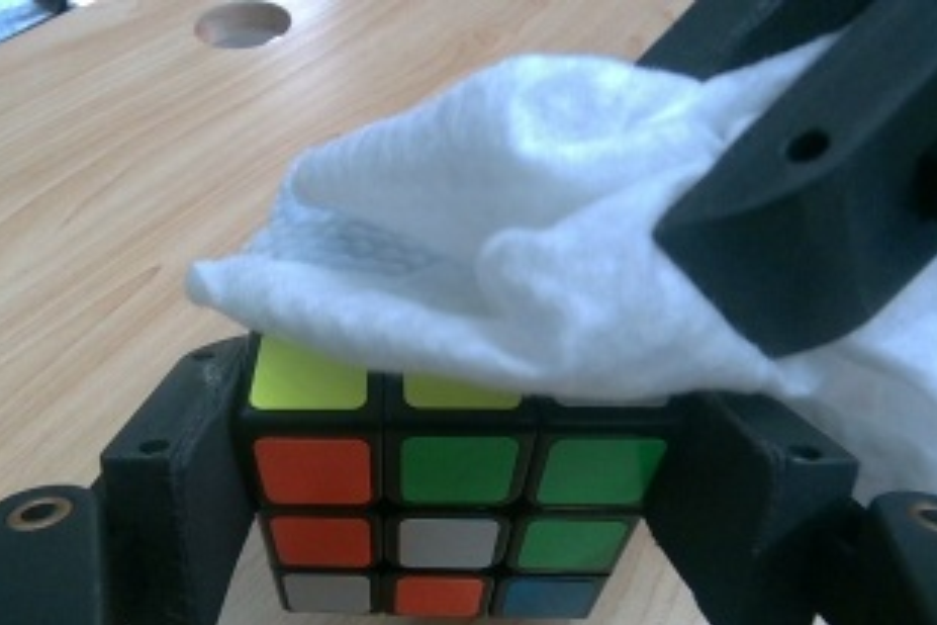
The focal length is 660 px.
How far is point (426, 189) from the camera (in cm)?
6.7
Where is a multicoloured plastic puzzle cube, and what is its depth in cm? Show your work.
Pixel: (450, 493)
Edge pixels: (247, 468), (633, 529)
Span in pixels = √((633 − 247)² + (529 − 468)²) = 391 px
Actual span ≈ 4.9 cm
Depth = focal length × actual span ÷ span in pixels = 660 × 4.9 ÷ 391 = 8.3 cm
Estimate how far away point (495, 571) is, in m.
0.09
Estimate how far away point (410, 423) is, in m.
0.07
